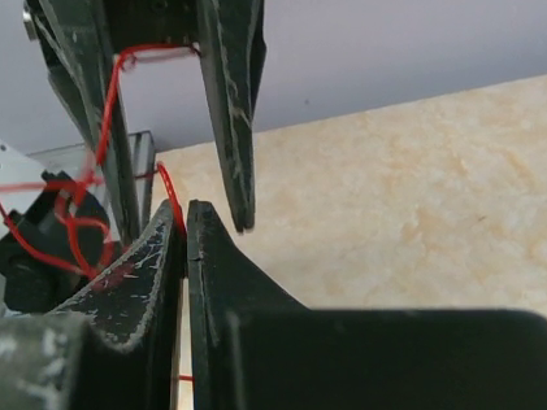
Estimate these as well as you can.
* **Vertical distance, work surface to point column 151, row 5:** 13 inches
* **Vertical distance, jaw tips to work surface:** 12 inches
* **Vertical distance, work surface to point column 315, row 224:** 0 inches
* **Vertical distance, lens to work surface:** 15 inches
